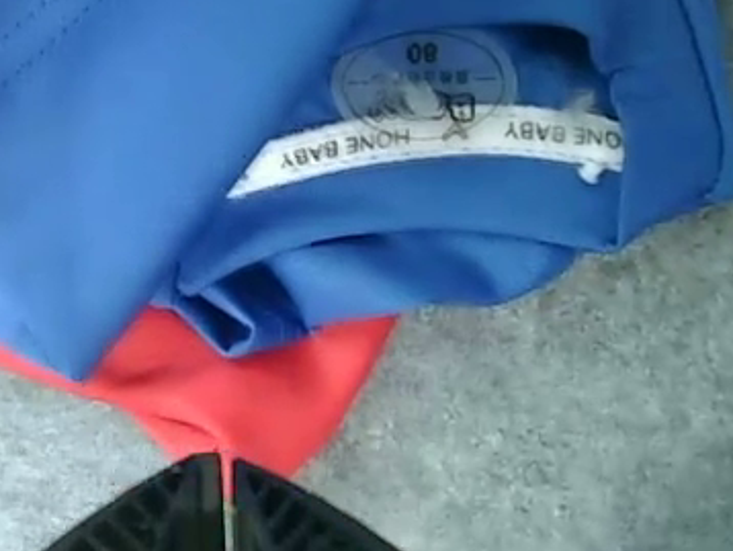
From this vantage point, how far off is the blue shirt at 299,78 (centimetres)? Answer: 17.7 cm
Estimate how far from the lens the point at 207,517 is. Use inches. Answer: 4.7 in
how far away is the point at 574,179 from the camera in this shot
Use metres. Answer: 0.198 m
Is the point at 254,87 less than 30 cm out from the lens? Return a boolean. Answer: True
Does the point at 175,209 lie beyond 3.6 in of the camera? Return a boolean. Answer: True
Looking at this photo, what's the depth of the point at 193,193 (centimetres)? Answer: 17.4 cm
